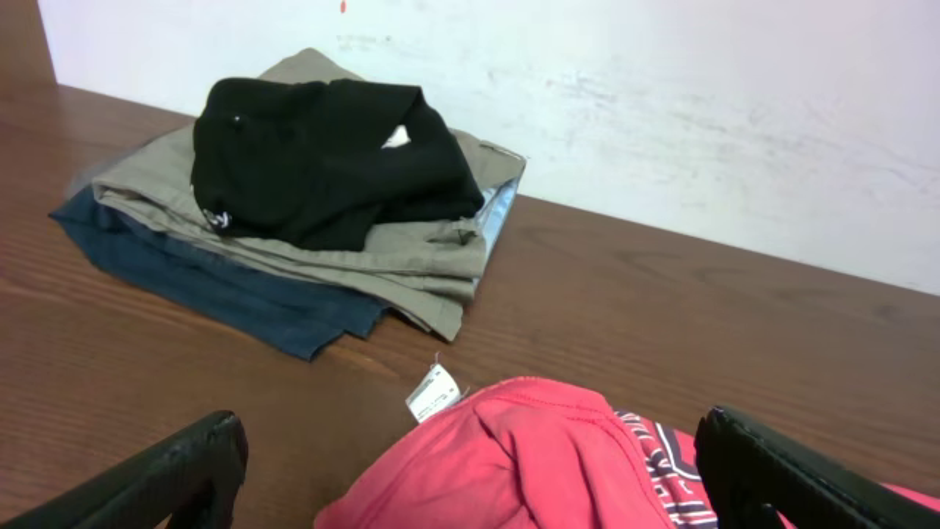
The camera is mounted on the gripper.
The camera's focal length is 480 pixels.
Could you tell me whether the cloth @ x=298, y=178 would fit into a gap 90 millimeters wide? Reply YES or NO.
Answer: NO
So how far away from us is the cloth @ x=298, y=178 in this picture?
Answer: Looks like 33.0 centimeters.
